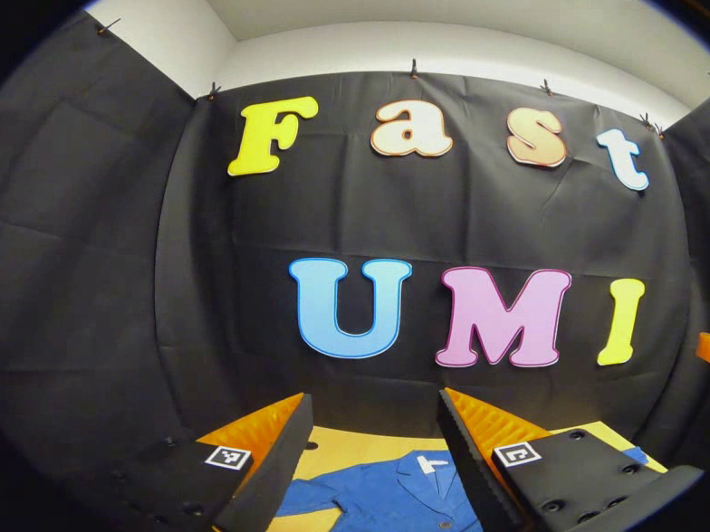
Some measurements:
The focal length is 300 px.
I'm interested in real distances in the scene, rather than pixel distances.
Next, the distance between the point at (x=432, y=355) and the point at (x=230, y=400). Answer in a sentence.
In the real scene, the point at (x=432, y=355) and the point at (x=230, y=400) are separated by 673 millimeters, point to point.
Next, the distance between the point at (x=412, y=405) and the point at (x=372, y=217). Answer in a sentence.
In the real scene, the point at (x=412, y=405) and the point at (x=372, y=217) are separated by 575 millimeters, point to point.
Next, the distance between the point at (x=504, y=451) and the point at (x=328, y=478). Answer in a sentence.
In the real scene, the point at (x=504, y=451) and the point at (x=328, y=478) are separated by 633 millimeters, point to point.
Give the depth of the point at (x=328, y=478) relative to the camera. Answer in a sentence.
The point at (x=328, y=478) lies at roughly 474 millimeters from the camera.
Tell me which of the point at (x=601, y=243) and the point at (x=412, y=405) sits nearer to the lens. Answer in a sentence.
In this photo, of the point at (x=601, y=243) and the point at (x=412, y=405), the one closer to the camera is the point at (x=601, y=243).
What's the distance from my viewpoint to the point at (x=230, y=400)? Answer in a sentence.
The distance from the camera to the point at (x=230, y=400) is 803 millimeters.
